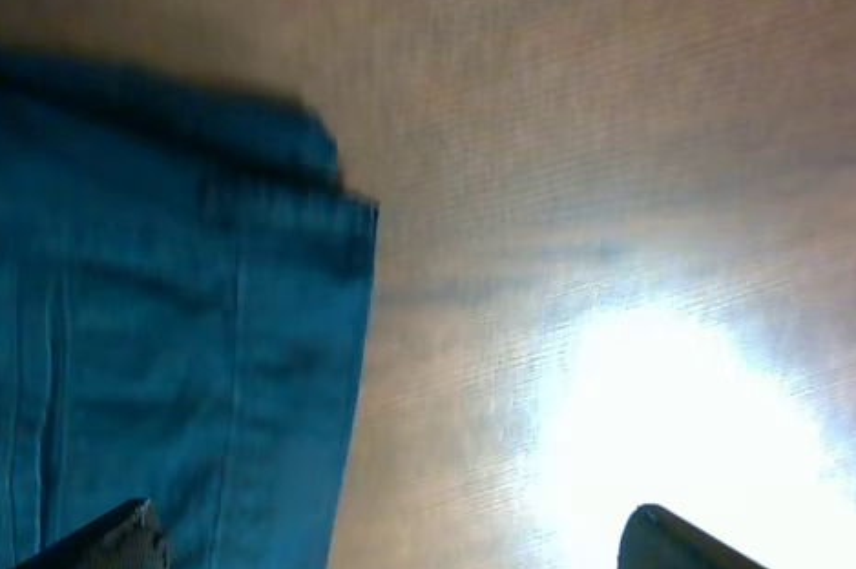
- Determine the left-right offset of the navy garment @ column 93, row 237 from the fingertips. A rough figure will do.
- Left: 102mm
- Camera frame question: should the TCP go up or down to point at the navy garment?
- Up
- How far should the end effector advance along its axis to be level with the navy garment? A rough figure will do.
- 122mm
